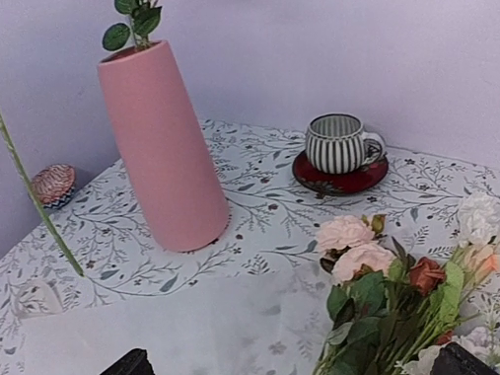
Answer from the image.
To fit around the grey striped mug near (339, 145), the fingers should spread 4.8 inches.
Out of the red saucer near (350, 184) and the pink vase near (162, 145), closest to the camera is the pink vase.
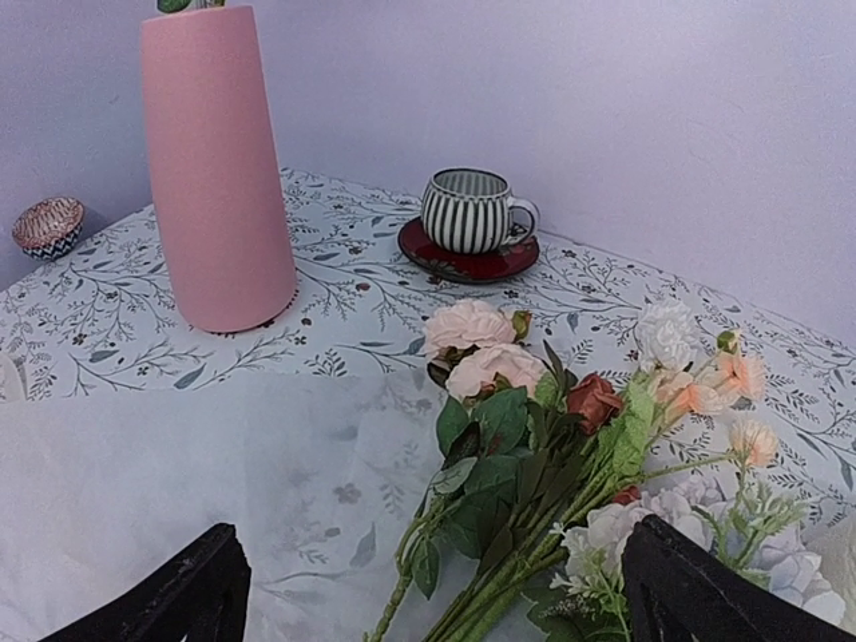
Out of the pink vase near (211, 154) and the red saucer near (503, 264), closest to the camera is the pink vase.
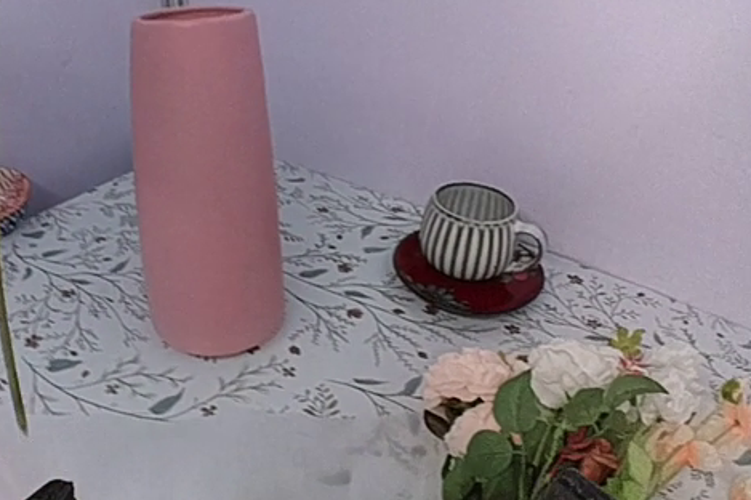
Out of the red saucer near (511, 292) and the pink vase near (200, 129), closest to the camera is the pink vase.
